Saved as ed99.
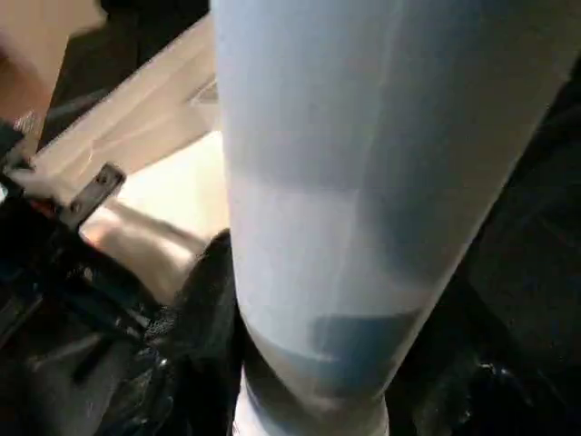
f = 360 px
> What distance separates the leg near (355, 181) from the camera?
Approximately 0.046 m.
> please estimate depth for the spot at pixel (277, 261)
Approximately 0.058 m.
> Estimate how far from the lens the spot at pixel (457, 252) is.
Approximately 0.057 m.
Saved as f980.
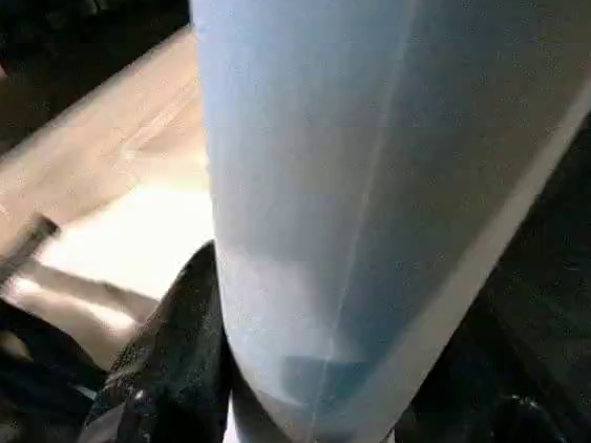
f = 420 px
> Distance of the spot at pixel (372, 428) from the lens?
Approximately 0.077 m.
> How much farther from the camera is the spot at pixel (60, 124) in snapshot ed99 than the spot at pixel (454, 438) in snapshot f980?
0.387 m.
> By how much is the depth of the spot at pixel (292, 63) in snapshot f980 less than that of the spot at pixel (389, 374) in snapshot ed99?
0.036 m.
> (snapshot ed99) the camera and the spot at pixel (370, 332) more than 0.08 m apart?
No.
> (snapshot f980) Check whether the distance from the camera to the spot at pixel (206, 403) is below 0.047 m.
No.
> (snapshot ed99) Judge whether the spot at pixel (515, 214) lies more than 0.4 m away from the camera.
No.
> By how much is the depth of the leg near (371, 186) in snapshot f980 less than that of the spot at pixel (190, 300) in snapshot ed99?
0.023 m.
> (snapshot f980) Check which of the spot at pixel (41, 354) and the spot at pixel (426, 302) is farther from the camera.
The spot at pixel (41, 354).
